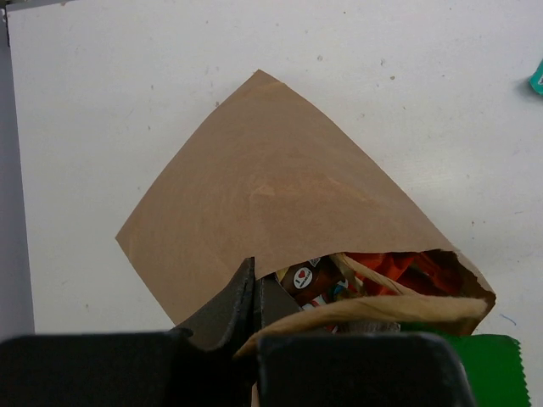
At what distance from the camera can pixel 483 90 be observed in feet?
1.523

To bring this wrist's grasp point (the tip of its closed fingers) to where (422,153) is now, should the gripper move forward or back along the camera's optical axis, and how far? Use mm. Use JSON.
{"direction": "forward", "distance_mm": 314}

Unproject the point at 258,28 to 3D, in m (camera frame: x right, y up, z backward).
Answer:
(-0.028, 0.266, -0.490)

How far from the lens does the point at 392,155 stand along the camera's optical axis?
1.524 feet

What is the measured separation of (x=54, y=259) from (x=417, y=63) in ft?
1.970

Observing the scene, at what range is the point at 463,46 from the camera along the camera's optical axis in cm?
47.1

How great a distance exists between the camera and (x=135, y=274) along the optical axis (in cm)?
47.1

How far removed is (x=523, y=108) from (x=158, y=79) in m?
0.528

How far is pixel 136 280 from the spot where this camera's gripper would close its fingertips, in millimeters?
385

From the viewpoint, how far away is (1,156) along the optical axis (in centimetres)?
49.2

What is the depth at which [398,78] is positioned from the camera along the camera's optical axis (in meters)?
0.472

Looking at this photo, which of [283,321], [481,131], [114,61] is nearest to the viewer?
[283,321]

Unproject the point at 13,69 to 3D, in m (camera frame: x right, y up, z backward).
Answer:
(-0.408, 0.212, -0.508)

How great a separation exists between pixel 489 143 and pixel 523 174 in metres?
0.062

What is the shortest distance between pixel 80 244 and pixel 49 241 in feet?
0.158

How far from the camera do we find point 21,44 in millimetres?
510

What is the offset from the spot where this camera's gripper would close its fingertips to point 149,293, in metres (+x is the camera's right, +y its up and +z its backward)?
(-0.173, -0.100, -0.320)

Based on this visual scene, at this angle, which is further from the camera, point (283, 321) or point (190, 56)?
point (190, 56)

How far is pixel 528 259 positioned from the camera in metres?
0.443

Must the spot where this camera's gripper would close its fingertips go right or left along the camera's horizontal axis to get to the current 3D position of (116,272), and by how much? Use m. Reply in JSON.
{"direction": "left", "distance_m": 0.223}

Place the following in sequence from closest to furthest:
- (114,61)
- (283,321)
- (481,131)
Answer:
(283,321), (481,131), (114,61)

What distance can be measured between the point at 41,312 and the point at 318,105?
0.503 meters

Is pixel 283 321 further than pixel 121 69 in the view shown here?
No

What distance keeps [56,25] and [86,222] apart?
31.4 centimetres

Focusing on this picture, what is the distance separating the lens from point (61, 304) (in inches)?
18.72

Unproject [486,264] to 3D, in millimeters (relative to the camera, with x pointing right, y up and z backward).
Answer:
(285, -79, -446)
